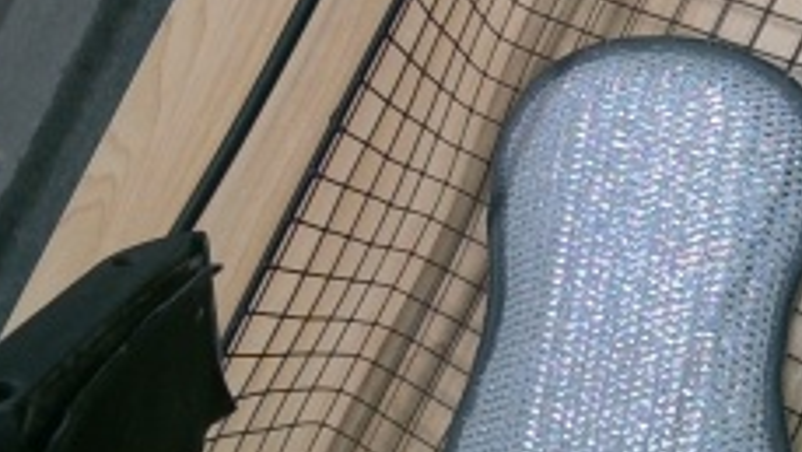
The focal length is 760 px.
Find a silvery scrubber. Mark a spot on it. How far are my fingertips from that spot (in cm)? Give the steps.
Where the fingertips would meet: pixel (531, 271), depth ≈ 11.4 cm
Silvery scrubber: pixel (649, 334), depth ≈ 20.8 cm
Ahead = object depth − fingertip depth = 20.8 − 11.4 = 9.4 cm
Right of the fingertips ≈ 4.1 cm
Down from the fingertips ≈ 2.3 cm
Straight-line distance = √(ahead² + right² + down²) = √(9.4² + 4.1² + 2.3²) = 10.5 cm
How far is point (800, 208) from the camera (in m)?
0.203
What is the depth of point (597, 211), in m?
0.220
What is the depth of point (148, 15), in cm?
117.2
